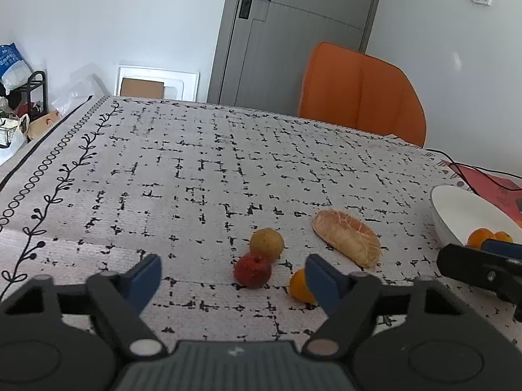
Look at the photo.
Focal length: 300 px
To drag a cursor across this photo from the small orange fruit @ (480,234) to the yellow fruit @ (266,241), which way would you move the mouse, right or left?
left
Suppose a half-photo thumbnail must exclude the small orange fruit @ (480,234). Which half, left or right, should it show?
left
